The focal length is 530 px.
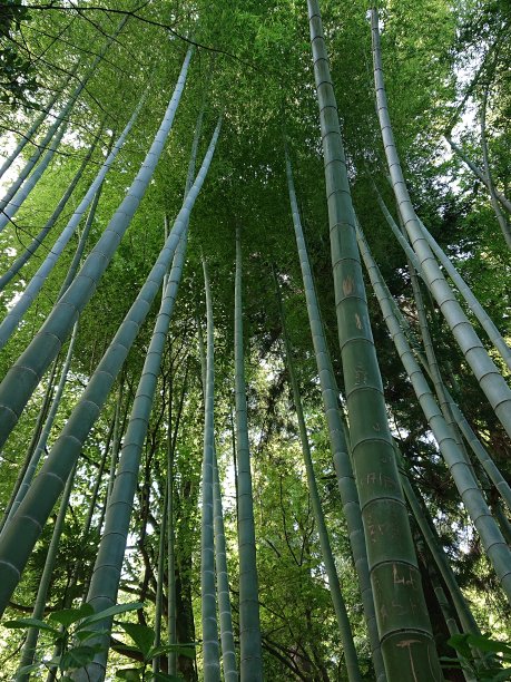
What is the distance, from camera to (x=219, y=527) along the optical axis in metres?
3.64

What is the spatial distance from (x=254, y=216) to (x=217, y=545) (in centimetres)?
367

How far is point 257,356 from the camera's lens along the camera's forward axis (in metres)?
7.71

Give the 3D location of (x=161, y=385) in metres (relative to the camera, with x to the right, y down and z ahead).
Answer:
(-1.32, 0.62, 7.52)

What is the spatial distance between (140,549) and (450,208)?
592 centimetres

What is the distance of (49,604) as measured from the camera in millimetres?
6434

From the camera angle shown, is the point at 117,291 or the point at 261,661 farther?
the point at 117,291

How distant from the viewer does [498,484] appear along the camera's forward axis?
3420 millimetres

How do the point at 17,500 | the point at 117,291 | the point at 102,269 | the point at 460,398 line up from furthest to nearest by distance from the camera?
the point at 117,291 > the point at 460,398 > the point at 17,500 > the point at 102,269

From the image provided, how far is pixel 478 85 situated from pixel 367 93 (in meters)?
1.34

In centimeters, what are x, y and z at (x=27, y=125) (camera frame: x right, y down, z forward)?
(-174, -164, 405)

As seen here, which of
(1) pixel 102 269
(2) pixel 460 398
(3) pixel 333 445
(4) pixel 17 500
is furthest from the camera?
(2) pixel 460 398

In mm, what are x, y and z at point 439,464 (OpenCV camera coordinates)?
(1998, 1338, 5785)

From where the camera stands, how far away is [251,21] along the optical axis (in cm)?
500

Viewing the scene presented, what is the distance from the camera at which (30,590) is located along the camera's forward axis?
555 cm

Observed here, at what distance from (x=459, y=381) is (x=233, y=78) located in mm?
3910

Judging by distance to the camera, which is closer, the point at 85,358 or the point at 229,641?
the point at 229,641

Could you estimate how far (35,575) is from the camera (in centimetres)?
493

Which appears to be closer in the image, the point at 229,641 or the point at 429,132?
the point at 229,641

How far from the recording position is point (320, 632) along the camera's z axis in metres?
5.79

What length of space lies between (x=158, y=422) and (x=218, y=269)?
2.13 meters

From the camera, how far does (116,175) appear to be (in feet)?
18.7

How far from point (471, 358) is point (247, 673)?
1763 millimetres
